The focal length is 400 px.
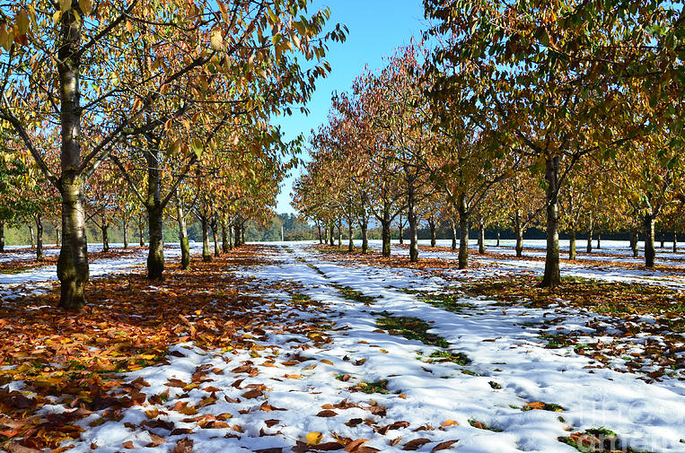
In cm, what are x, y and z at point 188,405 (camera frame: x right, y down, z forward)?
(-139, 161, 367)

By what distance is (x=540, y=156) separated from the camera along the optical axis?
20.2 ft

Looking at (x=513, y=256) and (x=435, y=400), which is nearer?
(x=435, y=400)

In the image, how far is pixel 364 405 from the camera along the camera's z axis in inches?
147

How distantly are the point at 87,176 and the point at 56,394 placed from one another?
5.21 m

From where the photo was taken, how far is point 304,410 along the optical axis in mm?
3579

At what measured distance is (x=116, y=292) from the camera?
10013 millimetres

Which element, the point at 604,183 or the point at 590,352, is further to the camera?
the point at 604,183

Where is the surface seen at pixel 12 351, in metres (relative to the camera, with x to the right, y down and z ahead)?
(-4.08, 1.54, 4.99)

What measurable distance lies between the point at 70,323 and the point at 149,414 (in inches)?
160

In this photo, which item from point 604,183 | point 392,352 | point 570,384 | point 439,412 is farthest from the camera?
point 604,183

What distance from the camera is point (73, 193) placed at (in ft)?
23.7

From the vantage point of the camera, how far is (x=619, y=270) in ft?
62.0

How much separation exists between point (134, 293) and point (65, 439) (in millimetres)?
7763

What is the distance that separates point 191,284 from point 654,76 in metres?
11.7

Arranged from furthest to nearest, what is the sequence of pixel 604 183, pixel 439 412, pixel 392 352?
pixel 604 183
pixel 392 352
pixel 439 412

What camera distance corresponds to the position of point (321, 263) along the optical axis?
22441mm

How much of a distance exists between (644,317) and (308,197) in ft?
92.7

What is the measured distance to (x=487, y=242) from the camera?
7695 centimetres

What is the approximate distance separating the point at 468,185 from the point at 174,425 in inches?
285

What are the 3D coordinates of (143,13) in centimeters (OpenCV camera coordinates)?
(-355, -380, 708)

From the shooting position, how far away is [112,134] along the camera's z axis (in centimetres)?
683

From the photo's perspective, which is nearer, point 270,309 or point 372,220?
point 270,309
